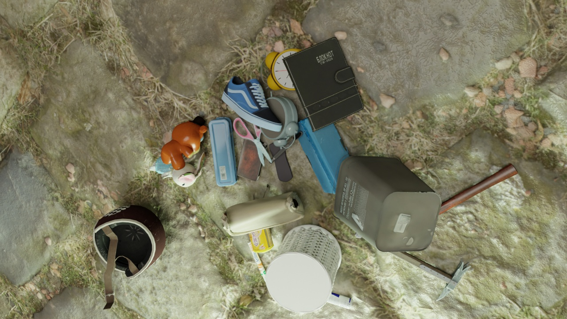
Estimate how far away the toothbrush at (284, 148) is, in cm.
116.4
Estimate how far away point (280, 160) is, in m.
1.210
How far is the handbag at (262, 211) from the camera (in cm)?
114.9
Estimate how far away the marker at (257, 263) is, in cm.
131.5
